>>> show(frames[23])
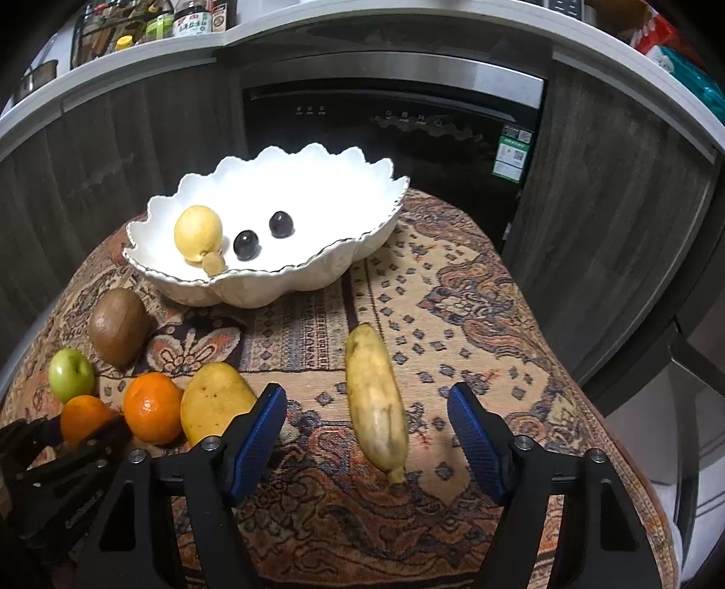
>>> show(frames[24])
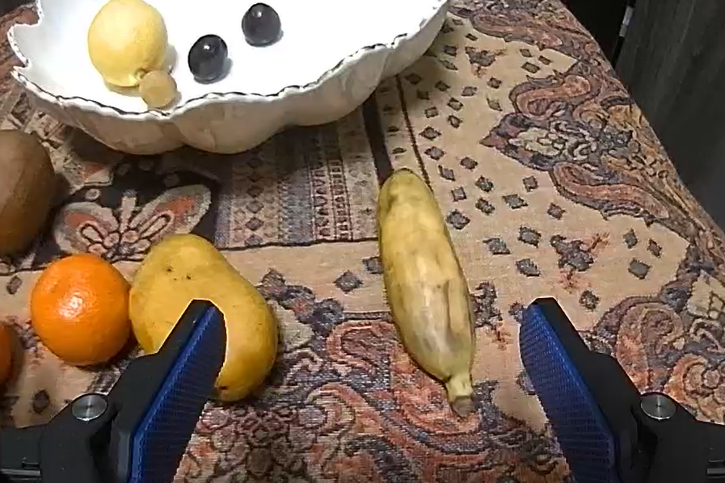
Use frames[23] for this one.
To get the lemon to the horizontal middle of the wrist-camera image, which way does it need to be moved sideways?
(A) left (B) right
(B)
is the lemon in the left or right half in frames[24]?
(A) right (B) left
(B)
